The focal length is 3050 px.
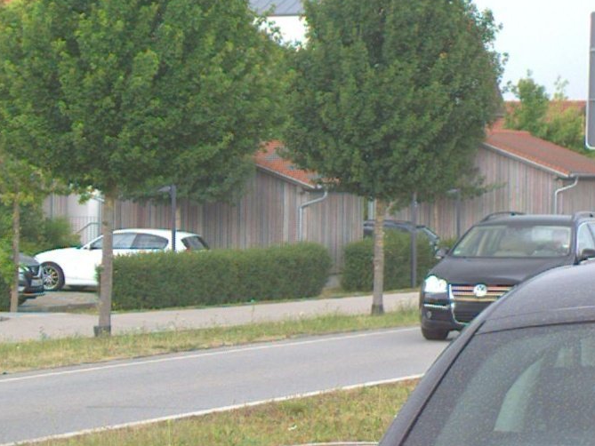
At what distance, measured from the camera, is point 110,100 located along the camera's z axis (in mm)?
40370

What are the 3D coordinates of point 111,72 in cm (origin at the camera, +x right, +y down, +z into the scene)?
(-247, -199, 4038)

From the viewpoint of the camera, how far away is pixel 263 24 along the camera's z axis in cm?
4129

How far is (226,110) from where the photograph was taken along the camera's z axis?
133 ft

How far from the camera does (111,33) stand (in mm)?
40107

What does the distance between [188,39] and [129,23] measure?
0.82 meters

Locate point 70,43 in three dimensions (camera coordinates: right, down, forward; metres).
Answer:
(-3.02, -2.38, 40.46)

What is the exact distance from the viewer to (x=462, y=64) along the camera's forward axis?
171ft

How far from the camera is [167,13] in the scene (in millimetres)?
40837

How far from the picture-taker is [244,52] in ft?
134

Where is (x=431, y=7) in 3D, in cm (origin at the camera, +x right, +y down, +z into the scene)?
(227, -364, 5200)

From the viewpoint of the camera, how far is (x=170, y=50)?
1602 inches

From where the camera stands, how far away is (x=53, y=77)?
40593 mm
